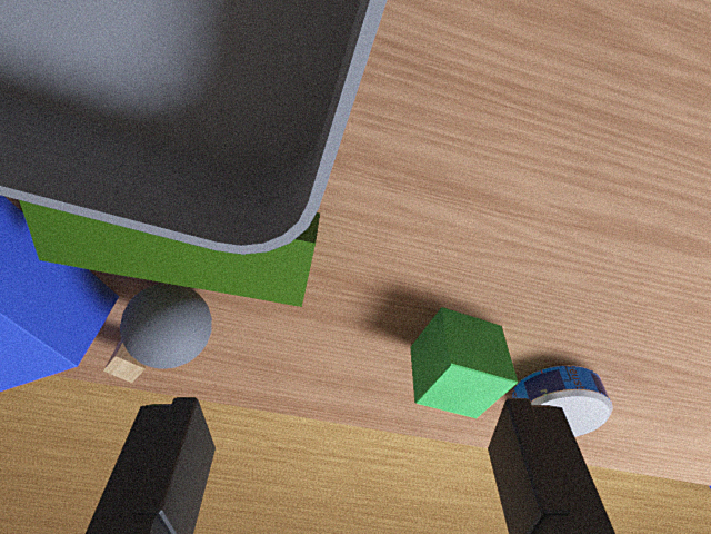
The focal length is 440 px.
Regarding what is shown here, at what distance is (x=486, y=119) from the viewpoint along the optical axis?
0.27 metres

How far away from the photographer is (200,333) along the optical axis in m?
0.34

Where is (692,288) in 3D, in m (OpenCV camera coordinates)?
(0.269, 0.017, 0.352)

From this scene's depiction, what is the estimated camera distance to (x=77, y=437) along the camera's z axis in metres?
2.04

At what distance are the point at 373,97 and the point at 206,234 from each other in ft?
0.41

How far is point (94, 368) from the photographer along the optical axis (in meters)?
0.45

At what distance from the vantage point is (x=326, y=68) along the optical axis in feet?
0.81

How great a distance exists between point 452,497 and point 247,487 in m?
1.10

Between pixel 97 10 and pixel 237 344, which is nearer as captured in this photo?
pixel 97 10

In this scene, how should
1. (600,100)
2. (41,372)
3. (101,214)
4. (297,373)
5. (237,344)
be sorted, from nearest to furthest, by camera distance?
(101,214), (600,100), (41,372), (237,344), (297,373)

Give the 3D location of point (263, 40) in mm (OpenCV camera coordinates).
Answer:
(-49, -121, 237)

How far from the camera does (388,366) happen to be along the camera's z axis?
432 millimetres

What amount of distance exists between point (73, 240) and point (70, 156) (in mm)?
74

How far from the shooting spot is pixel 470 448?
2.00 m

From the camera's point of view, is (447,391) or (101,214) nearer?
(101,214)

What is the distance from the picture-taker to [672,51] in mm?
238

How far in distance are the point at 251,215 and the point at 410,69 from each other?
121 millimetres
